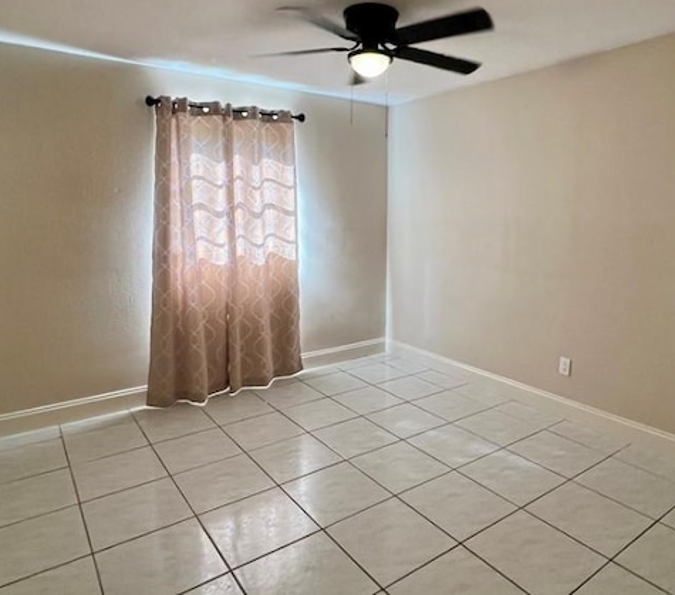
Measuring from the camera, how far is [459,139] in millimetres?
3876

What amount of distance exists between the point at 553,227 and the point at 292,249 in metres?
1.93

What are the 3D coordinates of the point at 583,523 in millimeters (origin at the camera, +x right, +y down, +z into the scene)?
(1092, 1003, 2100)

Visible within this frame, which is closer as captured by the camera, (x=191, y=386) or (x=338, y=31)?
(x=338, y=31)

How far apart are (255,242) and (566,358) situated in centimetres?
235

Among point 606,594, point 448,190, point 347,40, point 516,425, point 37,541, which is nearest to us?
point 606,594

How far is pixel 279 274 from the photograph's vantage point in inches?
156

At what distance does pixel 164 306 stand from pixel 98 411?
32.6 inches

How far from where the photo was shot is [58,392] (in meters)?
3.22

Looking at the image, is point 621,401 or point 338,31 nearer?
point 338,31

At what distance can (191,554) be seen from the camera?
1.96 meters

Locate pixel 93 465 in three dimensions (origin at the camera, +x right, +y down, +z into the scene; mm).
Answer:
(-1325, 917, 2709)

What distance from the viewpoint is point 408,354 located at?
4.57 m

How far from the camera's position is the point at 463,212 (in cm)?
390

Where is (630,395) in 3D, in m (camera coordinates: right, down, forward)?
(1.75, 0.59, 2.85)

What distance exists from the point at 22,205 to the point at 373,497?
260cm

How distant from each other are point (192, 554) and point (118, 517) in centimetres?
48

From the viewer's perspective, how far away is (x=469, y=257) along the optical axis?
3881 millimetres

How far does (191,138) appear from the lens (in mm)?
3442

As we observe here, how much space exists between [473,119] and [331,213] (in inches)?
53.3

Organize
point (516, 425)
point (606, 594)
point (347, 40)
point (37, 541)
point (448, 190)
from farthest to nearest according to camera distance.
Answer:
1. point (448, 190)
2. point (516, 425)
3. point (347, 40)
4. point (37, 541)
5. point (606, 594)

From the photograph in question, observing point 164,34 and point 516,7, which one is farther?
point 164,34

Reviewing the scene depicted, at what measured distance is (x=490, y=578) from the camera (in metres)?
1.79
